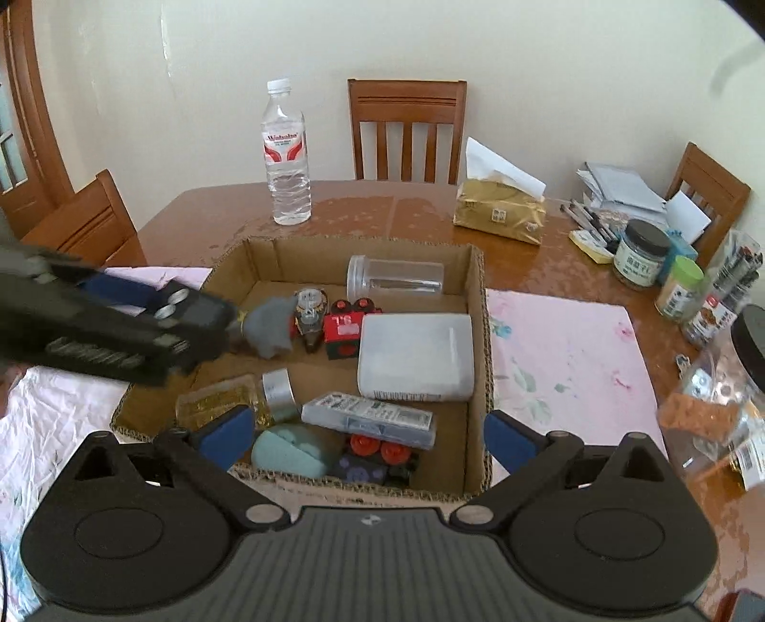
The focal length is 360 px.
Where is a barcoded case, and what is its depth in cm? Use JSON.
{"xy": [371, 417], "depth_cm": 22.2}
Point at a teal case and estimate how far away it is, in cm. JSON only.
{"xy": [287, 450], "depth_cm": 23.0}
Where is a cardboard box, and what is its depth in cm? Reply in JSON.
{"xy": [481, 335], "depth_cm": 25.0}
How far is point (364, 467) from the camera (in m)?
0.21
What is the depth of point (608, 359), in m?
0.31
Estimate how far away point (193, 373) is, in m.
0.29
